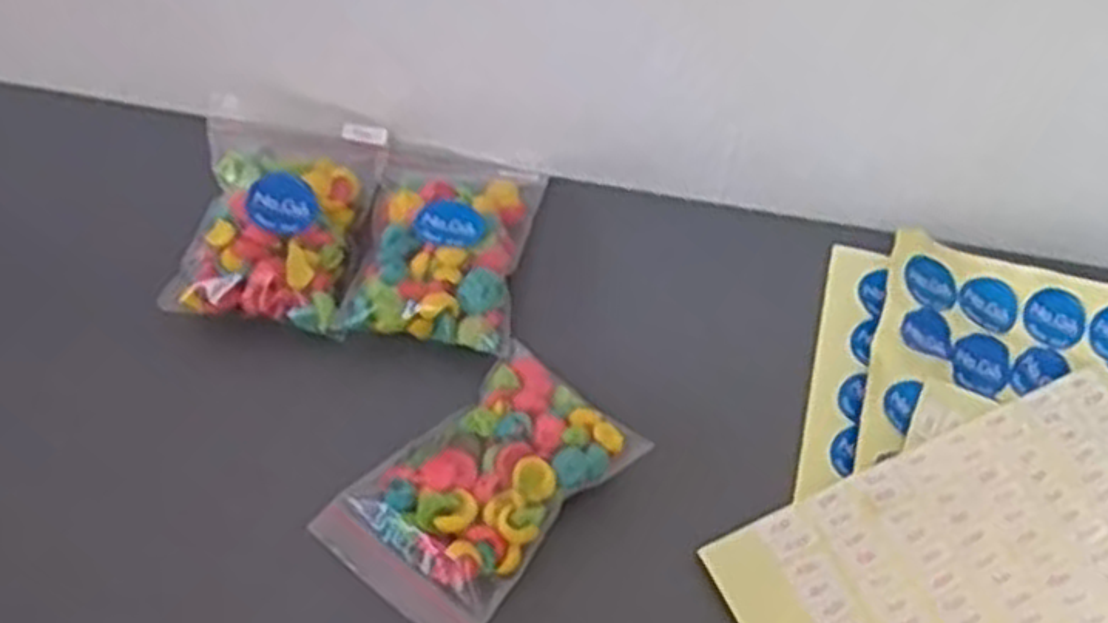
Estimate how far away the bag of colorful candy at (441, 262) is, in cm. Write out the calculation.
Endpoints: (467, 156), (420, 341)
Real size ~ 8.5 cm
Apparent size = sqrt((467 - 420)**2 + (341 - 156)**2) = 191 px
Focal length ~ 1070 px
Distance from the camera = focal length * real size / apparent size = 1070 * 8.5 / 191 = 47.6 cm
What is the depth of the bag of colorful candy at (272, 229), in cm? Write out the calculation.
Endpoints: (306, 100), (248, 318)
Real size ~ 9.8 cm
Apparent size = sqrt((306 - 248)**2 + (318 - 100)**2) = 226 px
Distance from the camera = focal length * real size / apparent size = 1070 * 9.8 / 226 = 46.4 cm
